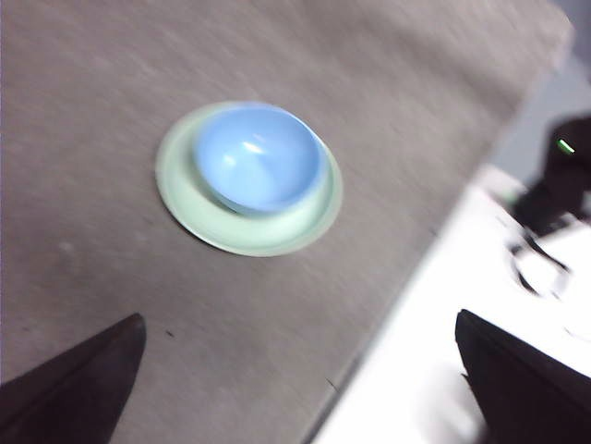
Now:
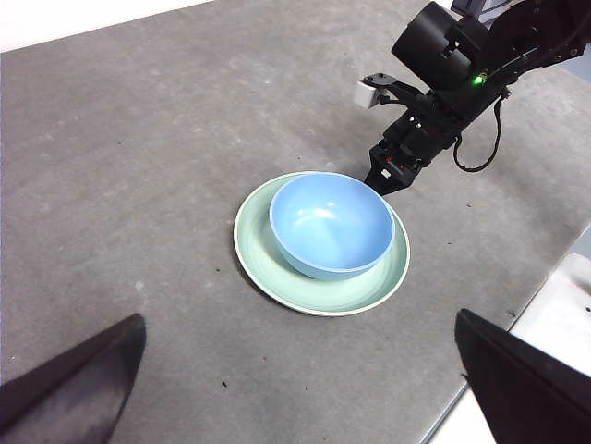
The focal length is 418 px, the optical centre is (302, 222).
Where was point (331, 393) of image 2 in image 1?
[273, 327]
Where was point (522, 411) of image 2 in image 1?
on the gripper
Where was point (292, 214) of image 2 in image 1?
[219, 155]
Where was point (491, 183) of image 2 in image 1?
[416, 102]
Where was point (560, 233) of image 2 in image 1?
[477, 149]
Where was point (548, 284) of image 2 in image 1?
[465, 200]
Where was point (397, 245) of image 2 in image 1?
[327, 177]
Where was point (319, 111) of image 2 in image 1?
[239, 29]
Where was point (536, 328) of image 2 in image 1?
[453, 243]
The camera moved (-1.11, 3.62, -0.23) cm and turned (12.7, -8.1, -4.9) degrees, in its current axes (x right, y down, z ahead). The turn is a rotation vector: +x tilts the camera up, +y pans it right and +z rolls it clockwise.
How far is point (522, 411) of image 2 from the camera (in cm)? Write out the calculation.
Match in image 1: it moves with the camera, so can't triangulate
Depth ~ 9.1 cm
